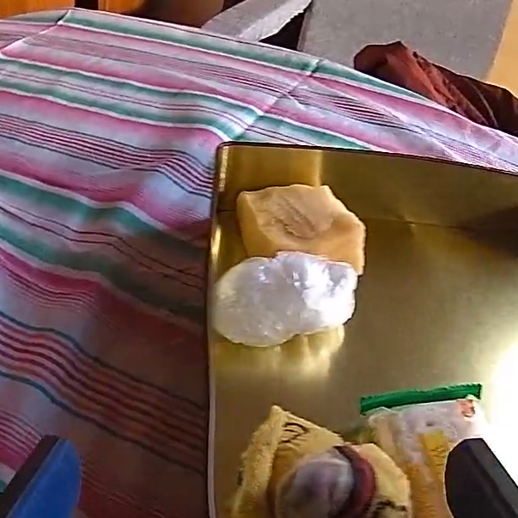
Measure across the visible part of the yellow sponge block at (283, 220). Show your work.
Real size ≈ 7.5 cm
Edges: (234, 212), (365, 234)
Apparent size = sqrt((365 - 234)^2 + (234 - 212)^2) = 133 px
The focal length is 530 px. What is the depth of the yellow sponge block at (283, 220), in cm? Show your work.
Distance from the camera = focal length * real size / apparent size = 530 * 7.5 / 133 = 29.9 cm
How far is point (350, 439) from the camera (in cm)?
23.3
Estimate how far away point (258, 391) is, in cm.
24.5
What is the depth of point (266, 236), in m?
0.275
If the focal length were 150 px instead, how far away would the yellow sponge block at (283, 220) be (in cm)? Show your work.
Distance from the camera = focal length * real size / apparent size = 150 * 7.5 / 133 = 8.5 cm
